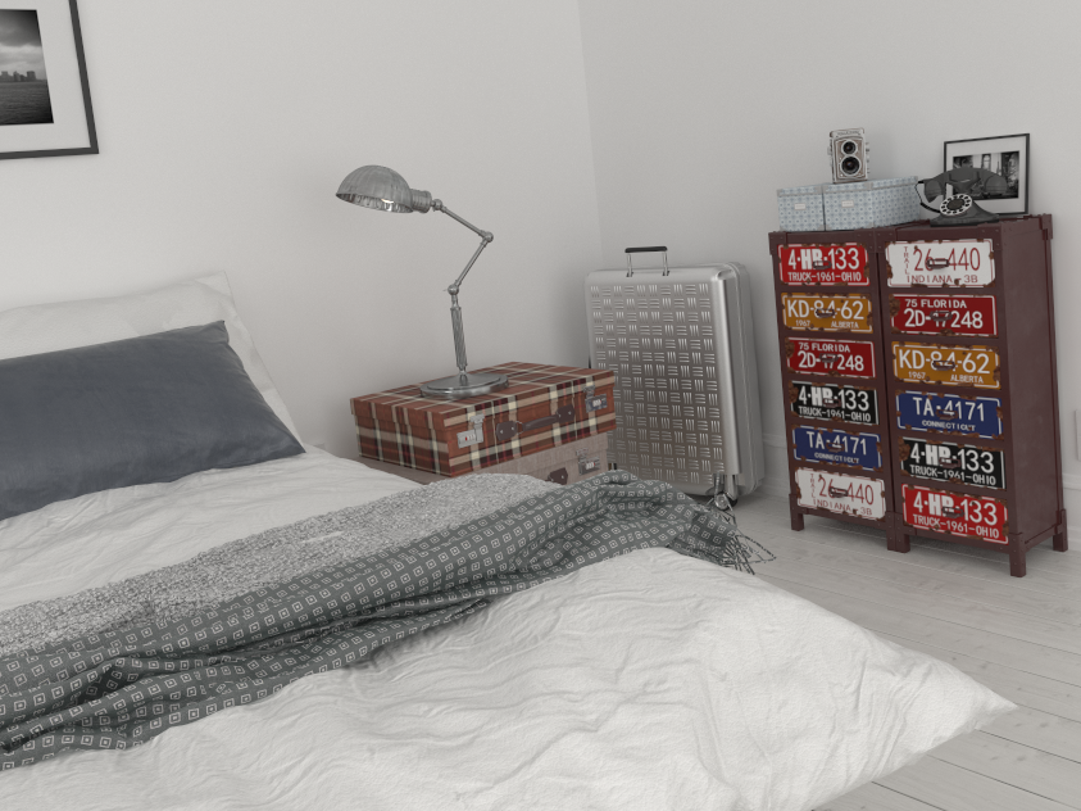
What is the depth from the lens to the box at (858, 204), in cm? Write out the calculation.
Edges: (778, 211), (918, 199)
True size across the view ~ 41.9 cm
Size in the image = sqrt((918 - 778)**2 + (211 - 199)**2) = 141 px
Focal length ~ 1140 px
Distance = focal length * true size / size in the image = 1140 * 41.9 / 141 = 338.8 cm
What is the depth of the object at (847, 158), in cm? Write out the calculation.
Edges: (847, 128), (847, 182)
True size across the view ~ 15.7 cm
Size in the image = 182 - 128 = 54 px
Distance = focal length * true size / size in the image = 1140 * 15.7 / 54 = 331.4 cm
